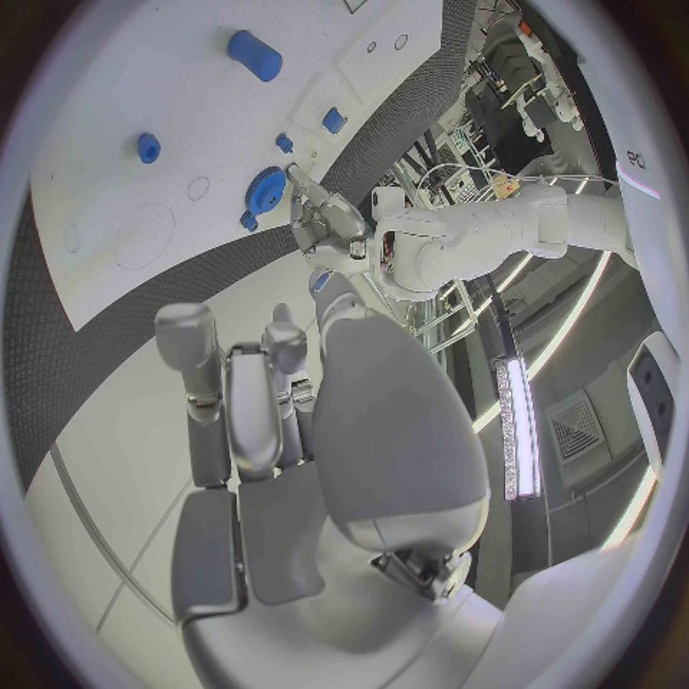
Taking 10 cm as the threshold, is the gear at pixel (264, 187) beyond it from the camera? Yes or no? Yes
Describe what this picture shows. A wide-angle view shows a grey and white robotic hand in the foreground, with another robotic hand and arm reaching toward blue parts on a white surface, and lab equipment and light strips beyond.
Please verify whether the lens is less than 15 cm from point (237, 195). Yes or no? No
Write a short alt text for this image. Fisheye view of a robot's hand near a white surface with blue parts on it.
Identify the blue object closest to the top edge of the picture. It is a blue cylinder lying on the white surface.
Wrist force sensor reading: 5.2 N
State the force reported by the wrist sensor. The wrist sensor reports a force of 5.2 N.
